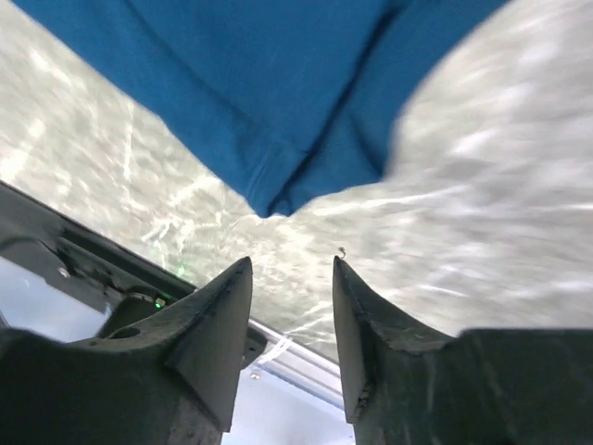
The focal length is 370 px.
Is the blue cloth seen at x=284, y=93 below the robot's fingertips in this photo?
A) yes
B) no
B
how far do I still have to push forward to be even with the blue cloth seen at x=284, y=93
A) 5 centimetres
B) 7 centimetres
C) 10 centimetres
B
